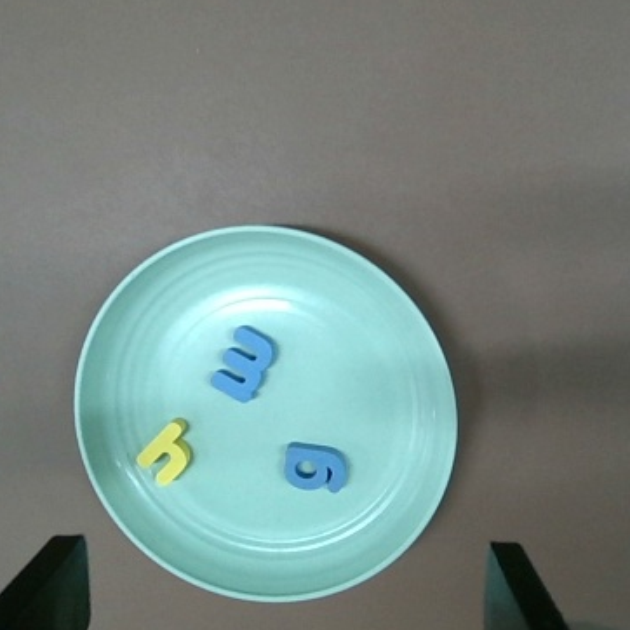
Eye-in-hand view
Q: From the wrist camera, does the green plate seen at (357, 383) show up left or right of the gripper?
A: right
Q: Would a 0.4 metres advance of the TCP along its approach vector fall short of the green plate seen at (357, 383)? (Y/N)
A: N
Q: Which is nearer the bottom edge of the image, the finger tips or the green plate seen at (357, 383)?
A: the finger tips
